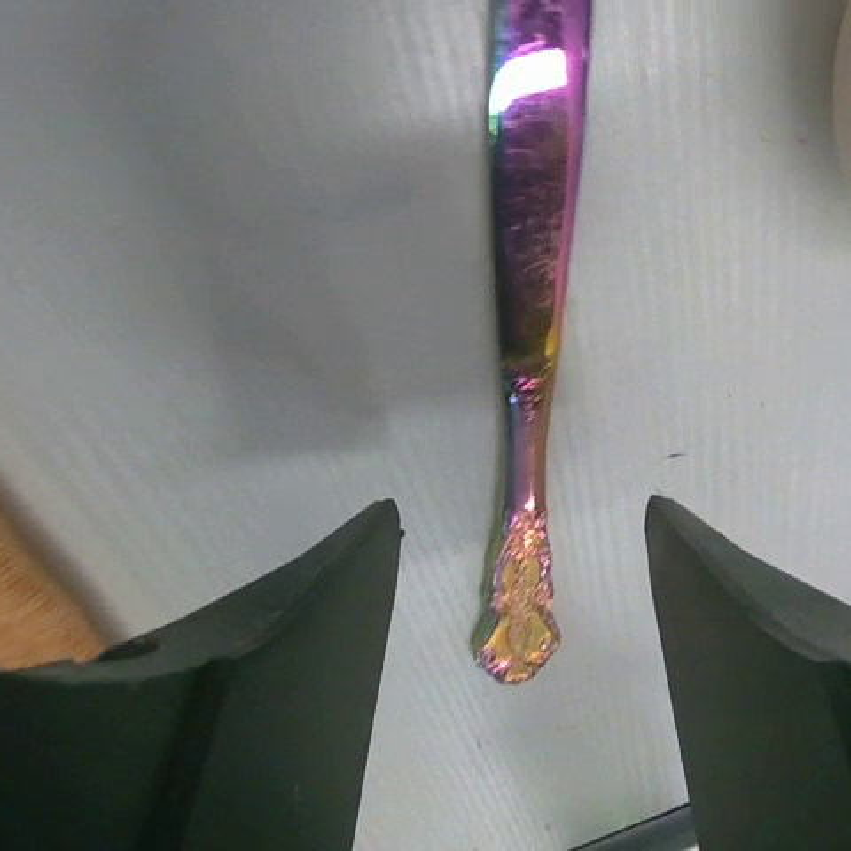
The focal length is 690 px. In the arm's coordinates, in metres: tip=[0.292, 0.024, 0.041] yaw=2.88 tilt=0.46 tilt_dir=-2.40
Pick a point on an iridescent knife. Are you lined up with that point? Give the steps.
Iridescent knife: pixel (538, 34)
Spot straight below the gripper: (496, 461)
Offset right in the picture ≈ 0.009 m
Offset up in the picture ≈ 0.090 m
Picture right, in the arm's axes = (cos(yaw), sin(yaw)) = (cos(2.88), sin(2.88)) = (-0.966, 0.259)
Picture up, in the arm's axes = (-sin(yaw), cos(yaw)) = (-0.259, -0.966)
Move = offset right * picture right + offset up * picture up = 0.009 * (-0.966, 0.259) + 0.090 * (-0.259, -0.966) = (-0.032, -0.085) m
Goal = tip + move = (0.292, 0.024) + (-0.032, -0.085) = (0.260, -0.061) m
Distance to move = sqrt((-0.032)^2 + (-0.085)^2) = 0.091 m
Lined up (within 0.02 m)? 0.091 >= 0.02, so no
